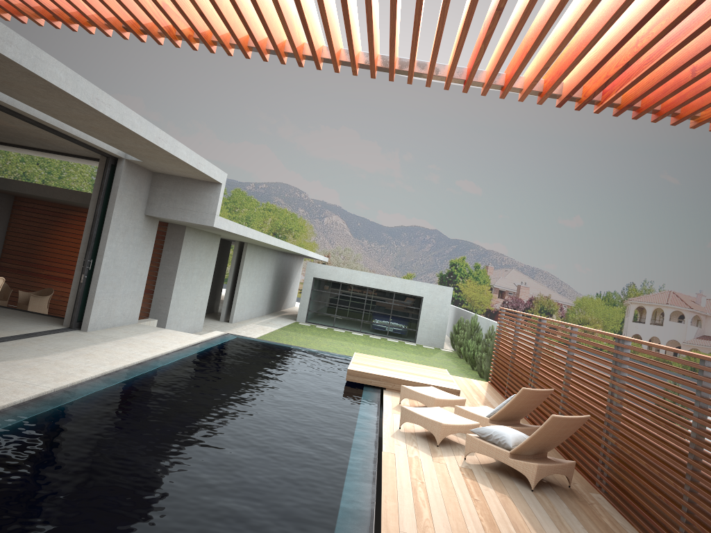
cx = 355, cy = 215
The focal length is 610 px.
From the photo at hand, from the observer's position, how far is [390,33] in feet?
9.83

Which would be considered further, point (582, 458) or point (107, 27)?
point (582, 458)

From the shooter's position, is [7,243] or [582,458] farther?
[7,243]

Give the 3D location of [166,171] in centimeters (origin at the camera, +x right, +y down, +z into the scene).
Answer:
(-383, -88, 1248)

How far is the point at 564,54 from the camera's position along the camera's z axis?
315cm

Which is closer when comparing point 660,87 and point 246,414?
point 660,87

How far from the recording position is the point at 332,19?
10.3 ft

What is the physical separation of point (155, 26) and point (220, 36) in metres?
0.47

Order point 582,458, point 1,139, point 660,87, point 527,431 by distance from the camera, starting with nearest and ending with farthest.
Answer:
point 660,87 → point 582,458 → point 527,431 → point 1,139

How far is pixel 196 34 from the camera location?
11.5 ft

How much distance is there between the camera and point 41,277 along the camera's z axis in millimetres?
15971

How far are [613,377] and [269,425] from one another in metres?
4.00

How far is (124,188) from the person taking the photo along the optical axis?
1174cm

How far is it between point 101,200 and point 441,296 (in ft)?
62.7

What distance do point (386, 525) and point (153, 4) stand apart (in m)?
4.12

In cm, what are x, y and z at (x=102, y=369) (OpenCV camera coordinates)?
(-348, 213, 845)

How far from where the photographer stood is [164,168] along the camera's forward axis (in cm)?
1194

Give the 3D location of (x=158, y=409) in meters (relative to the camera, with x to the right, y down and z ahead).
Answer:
(-2.25, 2.22, 7.01)

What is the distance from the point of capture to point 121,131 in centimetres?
852

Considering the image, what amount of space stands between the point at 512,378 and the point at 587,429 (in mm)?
4409

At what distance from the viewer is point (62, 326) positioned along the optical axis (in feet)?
36.7

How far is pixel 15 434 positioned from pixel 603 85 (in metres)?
5.48

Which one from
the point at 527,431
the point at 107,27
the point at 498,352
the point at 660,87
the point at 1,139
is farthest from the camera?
the point at 498,352
